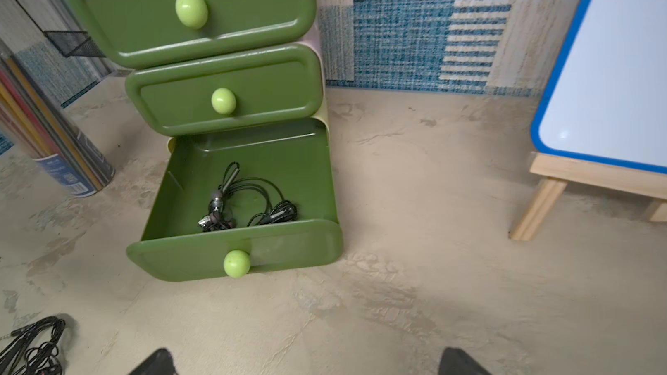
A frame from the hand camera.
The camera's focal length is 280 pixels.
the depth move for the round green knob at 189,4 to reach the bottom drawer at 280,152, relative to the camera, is farther
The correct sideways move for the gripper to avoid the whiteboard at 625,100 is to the left.
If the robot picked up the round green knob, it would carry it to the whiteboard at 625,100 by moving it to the right in the frame.
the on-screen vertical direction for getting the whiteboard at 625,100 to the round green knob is up
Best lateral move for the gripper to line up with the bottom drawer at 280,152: left.
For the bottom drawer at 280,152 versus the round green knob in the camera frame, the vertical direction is down.
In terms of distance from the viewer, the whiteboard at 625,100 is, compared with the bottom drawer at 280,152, closer.
